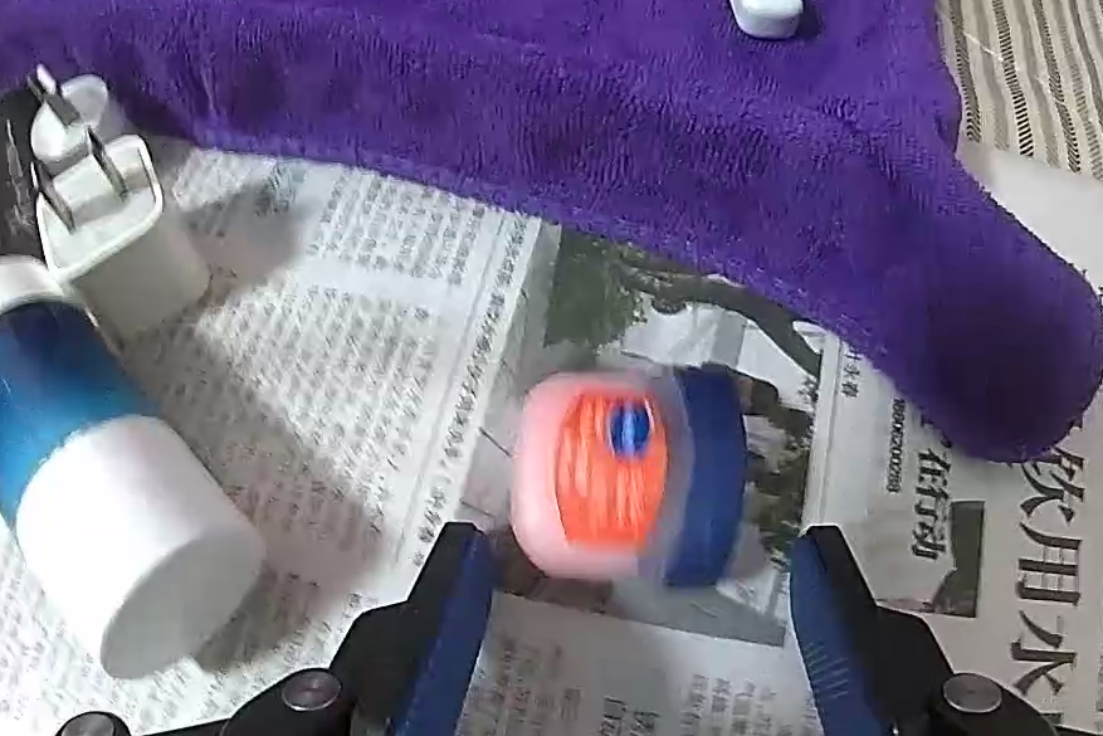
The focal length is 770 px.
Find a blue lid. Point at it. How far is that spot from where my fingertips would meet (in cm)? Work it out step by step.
Where the fingertips would meet: at (648, 558), depth ≈ 12.9 cm
Blue lid: at (712, 515), depth ≈ 11.2 cm
Forward = object depth - fingertip depth = 11.2 - 12.9 = -1.7 cm
Right of the fingertips ≈ 0.9 cm
Down from the fingertips ≈ -1.1 cm
Straight-line distance = √(forward² + right² + down²) = √((-1.7)² + 0.9² + (-1.1)²) = 2.2 cm
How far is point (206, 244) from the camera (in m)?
0.147
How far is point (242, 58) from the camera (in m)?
0.133
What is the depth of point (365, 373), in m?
0.139
